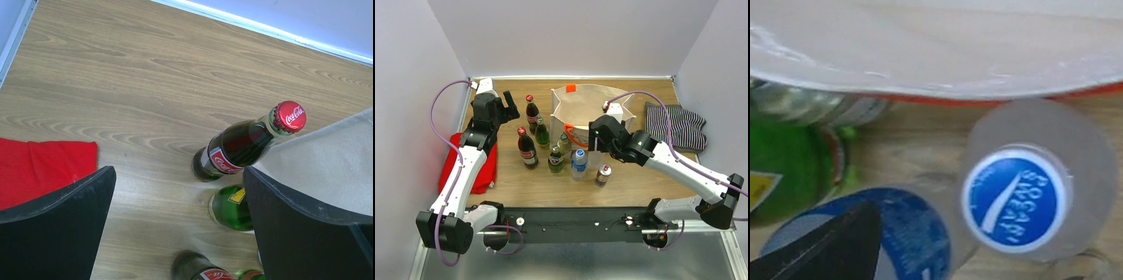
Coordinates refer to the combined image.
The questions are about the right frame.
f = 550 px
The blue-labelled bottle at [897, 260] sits 211 millimeters from the camera.
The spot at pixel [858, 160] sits 383 millimeters from the camera.
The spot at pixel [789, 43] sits 157 millimeters from the camera.
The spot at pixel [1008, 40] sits 354 millimeters from the camera.
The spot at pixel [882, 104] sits 339 millimeters from the camera.
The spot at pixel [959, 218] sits 288 millimeters from the camera.
